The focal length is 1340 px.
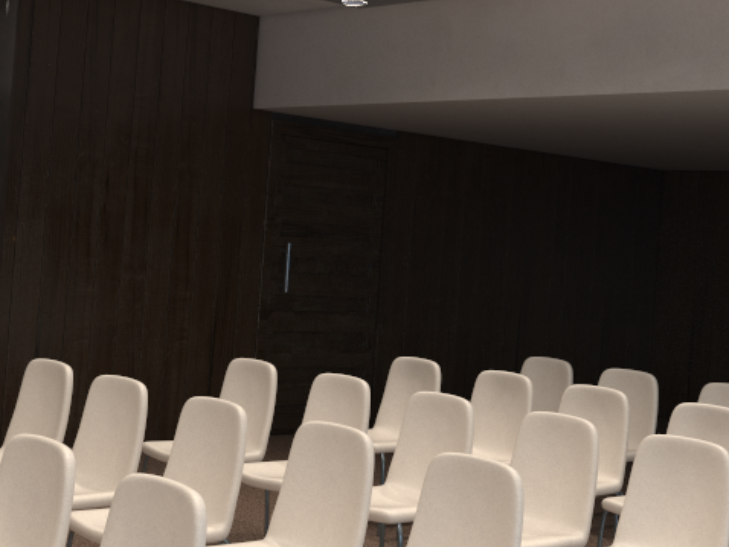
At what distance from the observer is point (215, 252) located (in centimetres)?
973

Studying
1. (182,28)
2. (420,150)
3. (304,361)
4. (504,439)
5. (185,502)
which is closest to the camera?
(185,502)

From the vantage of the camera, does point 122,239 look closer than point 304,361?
Yes

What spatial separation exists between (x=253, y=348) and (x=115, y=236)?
154 centimetres

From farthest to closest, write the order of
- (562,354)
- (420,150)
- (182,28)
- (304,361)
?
1. (562,354)
2. (420,150)
3. (304,361)
4. (182,28)

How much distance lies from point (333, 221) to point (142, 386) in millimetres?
5352

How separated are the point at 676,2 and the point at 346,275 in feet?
13.4

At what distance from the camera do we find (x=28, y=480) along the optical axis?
3.83 m

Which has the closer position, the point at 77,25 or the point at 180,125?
the point at 77,25

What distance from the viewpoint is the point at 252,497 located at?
7827 millimetres

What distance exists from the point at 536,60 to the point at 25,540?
5.17 m

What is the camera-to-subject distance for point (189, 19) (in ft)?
30.8

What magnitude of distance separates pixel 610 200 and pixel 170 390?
18.0 ft

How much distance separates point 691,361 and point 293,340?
486 cm

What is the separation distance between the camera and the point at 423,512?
4249mm

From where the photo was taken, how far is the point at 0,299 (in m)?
8.47

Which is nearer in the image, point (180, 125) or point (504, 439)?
point (504, 439)

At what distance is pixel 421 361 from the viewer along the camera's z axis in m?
7.58

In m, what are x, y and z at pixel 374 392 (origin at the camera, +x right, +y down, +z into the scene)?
(0.07, 0.96, 11.01)

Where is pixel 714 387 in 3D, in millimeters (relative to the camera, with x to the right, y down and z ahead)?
(1893, 613, 7636)

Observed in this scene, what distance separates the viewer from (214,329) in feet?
32.0

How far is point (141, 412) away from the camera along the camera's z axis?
5.31 meters

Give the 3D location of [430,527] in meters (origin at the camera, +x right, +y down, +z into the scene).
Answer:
(0.20, 0.78, 4.24)
